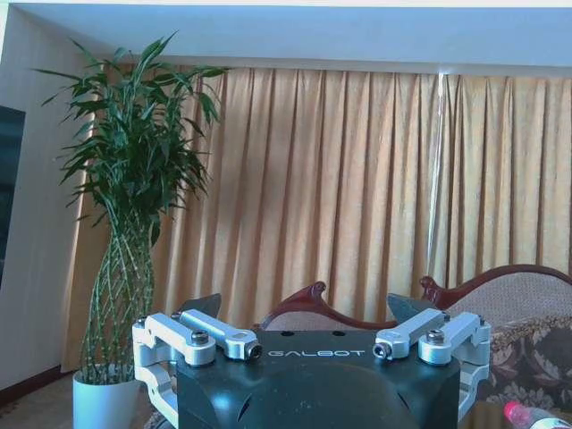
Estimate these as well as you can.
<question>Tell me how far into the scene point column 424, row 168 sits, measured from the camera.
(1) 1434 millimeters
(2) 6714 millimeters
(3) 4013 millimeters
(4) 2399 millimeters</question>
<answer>(4) 2399 millimeters</answer>
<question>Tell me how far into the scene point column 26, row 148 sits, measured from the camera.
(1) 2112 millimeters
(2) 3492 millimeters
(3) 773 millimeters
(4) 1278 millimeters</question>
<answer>(1) 2112 millimeters</answer>
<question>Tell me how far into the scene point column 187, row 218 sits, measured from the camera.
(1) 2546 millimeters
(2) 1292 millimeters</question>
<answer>(1) 2546 millimeters</answer>
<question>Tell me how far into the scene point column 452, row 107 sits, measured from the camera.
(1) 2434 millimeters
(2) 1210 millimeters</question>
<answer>(1) 2434 millimeters</answer>
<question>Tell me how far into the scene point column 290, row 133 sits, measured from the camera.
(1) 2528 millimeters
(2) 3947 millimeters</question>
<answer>(1) 2528 millimeters</answer>
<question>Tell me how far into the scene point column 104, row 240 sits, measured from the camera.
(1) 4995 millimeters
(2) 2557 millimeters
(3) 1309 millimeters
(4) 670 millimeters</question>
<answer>(2) 2557 millimeters</answer>
